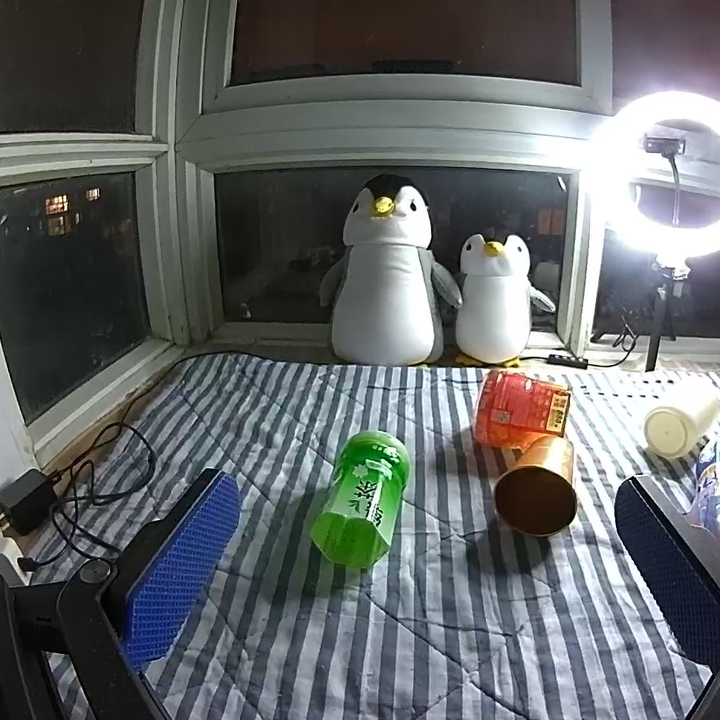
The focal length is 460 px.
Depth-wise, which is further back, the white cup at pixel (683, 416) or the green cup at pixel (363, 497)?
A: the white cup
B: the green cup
A
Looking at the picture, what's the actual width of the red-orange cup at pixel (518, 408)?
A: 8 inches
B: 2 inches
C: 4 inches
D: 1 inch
C
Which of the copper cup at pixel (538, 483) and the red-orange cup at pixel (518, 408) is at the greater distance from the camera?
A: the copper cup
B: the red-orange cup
B
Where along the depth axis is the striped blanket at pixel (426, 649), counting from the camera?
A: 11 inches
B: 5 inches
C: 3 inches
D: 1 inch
A
